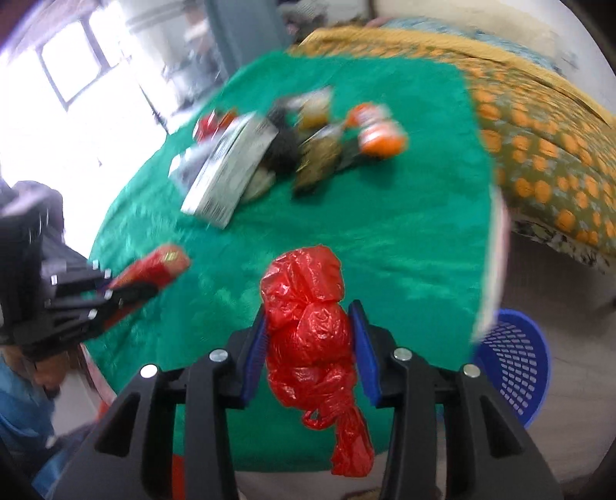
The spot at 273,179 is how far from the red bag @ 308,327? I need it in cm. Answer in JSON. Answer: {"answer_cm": 19.2}
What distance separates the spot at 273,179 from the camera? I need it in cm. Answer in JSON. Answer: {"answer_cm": 24.7}
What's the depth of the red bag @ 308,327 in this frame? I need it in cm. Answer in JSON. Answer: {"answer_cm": 9.6}
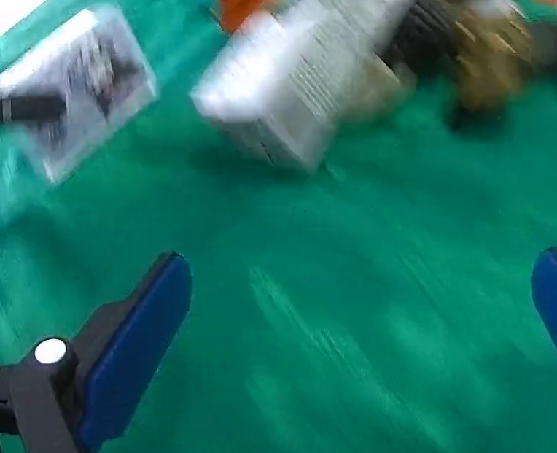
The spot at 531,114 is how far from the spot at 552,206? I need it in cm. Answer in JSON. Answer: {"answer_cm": 6.1}
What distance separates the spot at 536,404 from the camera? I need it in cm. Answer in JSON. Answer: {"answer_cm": 12.6}
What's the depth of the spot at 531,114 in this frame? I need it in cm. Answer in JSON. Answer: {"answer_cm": 19.9}
